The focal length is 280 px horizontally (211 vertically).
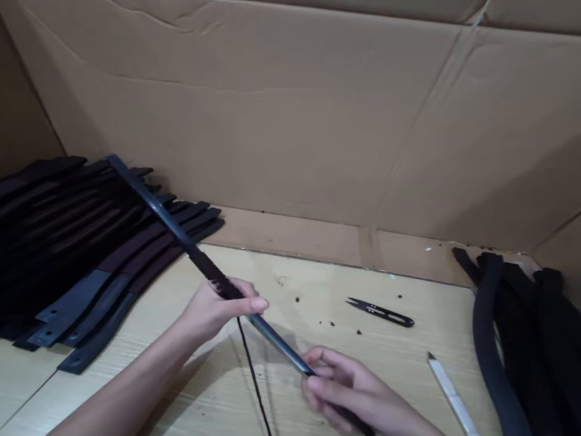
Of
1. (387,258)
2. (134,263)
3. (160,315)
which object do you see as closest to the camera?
(160,315)

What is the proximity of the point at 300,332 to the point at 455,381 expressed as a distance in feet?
0.667

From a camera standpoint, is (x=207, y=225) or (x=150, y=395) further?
(x=207, y=225)

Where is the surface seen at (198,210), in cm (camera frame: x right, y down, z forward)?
(-19.7, -2.1, 59.3)

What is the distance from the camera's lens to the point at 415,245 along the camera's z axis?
60.8 cm

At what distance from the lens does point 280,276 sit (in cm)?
46.3

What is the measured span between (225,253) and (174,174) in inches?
10.83

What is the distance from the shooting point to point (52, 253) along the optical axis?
36.7 cm

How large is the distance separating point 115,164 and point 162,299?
0.274m

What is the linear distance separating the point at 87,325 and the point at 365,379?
331 mm

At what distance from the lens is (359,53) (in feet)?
1.545

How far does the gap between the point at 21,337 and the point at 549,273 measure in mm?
817

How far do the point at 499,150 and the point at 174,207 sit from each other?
60.3 cm

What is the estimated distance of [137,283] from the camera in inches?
15.43

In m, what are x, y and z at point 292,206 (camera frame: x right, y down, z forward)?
(0.003, -0.032, 0.629)

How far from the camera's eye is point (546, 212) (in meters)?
0.561

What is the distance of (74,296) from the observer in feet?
1.133

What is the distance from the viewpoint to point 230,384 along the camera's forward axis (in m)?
0.285

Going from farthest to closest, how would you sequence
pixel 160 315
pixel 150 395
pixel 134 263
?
pixel 134 263 → pixel 160 315 → pixel 150 395

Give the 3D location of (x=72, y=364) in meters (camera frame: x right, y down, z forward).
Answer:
(-0.246, 0.218, 0.282)

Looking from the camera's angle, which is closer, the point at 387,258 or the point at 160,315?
the point at 160,315

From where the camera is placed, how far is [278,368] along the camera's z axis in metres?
0.310

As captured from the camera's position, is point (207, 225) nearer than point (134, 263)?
No
